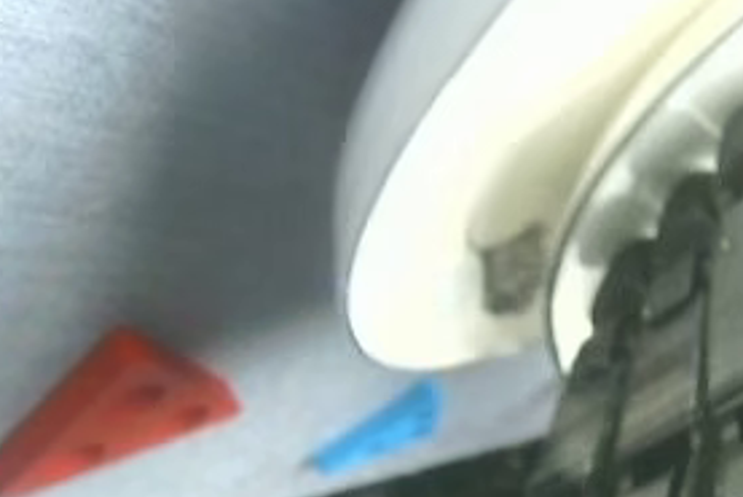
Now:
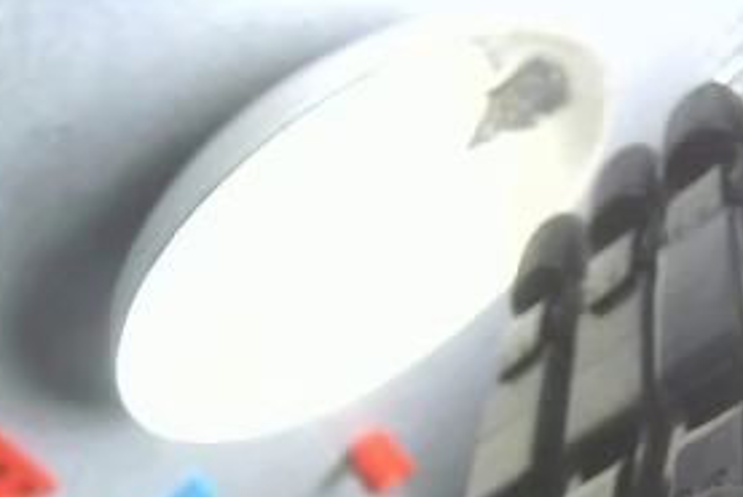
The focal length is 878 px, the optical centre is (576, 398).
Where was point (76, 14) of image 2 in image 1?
out of view
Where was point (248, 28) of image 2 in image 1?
out of view
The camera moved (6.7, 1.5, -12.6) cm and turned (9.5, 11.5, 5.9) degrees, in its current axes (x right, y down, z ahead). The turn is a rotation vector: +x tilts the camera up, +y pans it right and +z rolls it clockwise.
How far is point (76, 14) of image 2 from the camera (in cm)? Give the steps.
Same point in image 1: out of view, so can't triangulate
Estimated depth ≈ 17.9 cm
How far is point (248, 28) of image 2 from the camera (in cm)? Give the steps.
Same point in image 1: out of view, so can't triangulate
Estimated depth ≈ 21.3 cm
